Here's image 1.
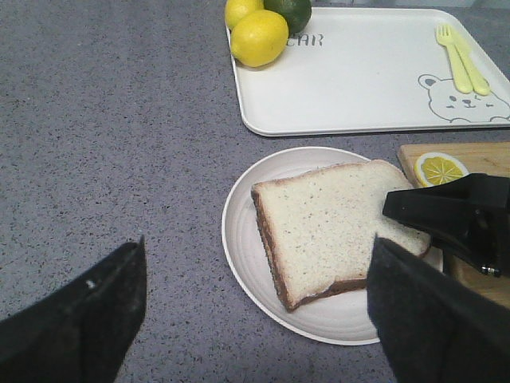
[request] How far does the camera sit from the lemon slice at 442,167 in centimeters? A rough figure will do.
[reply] The camera is 42 cm from the lemon slice at 442,167.
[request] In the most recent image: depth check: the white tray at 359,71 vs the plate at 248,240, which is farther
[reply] The white tray.
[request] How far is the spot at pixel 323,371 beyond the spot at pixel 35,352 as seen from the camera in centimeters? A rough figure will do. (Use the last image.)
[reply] Estimated 24 cm.
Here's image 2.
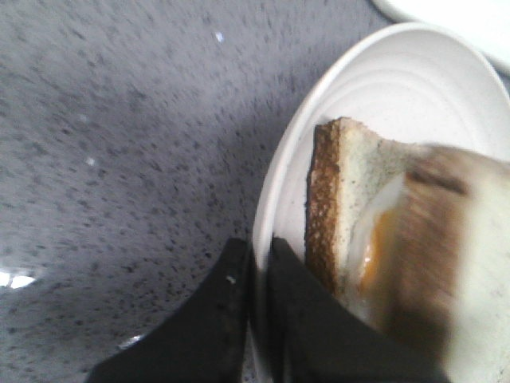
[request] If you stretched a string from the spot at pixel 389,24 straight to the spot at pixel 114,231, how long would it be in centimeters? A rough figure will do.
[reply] The distance is about 19 cm.
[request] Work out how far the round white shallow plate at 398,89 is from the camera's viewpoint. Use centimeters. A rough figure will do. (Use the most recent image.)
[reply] It's 18 cm away.
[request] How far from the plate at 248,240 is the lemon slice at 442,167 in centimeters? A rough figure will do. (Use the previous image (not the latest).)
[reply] Close to 22 cm.
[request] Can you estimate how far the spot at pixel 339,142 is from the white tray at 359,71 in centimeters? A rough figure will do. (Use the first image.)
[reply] I'd say 14 cm.
